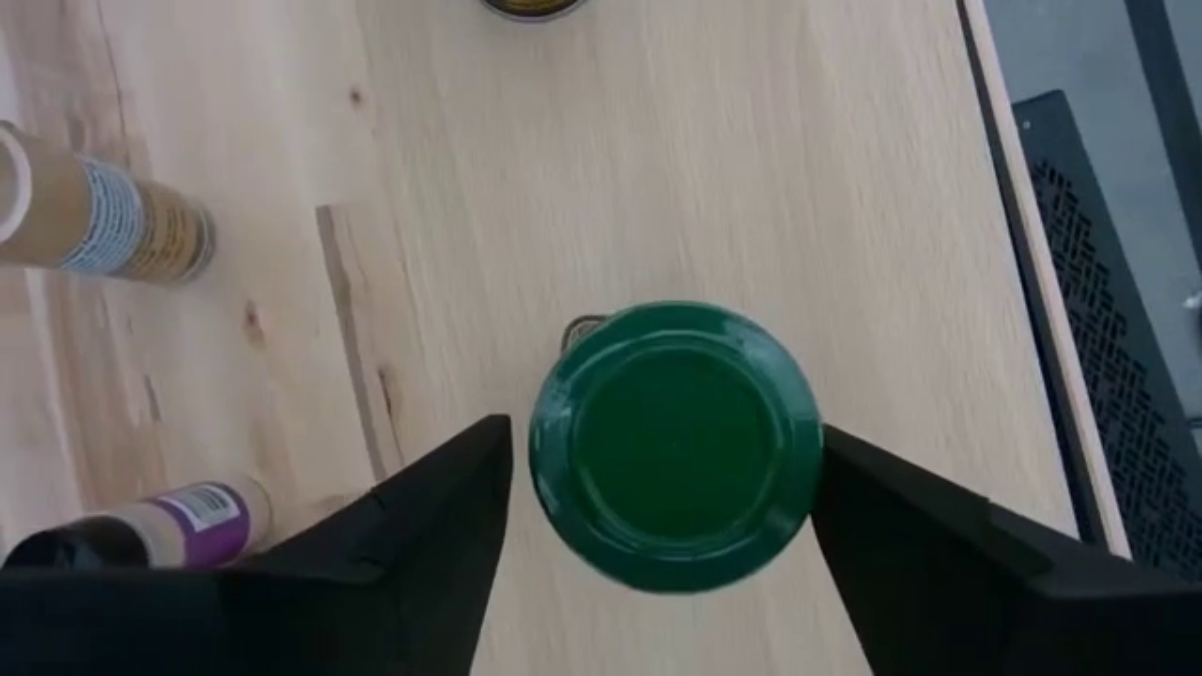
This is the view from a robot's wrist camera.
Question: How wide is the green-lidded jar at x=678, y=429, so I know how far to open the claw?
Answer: approximately 4.4 centimeters

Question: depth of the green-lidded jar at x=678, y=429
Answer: approximately 9.1 centimeters

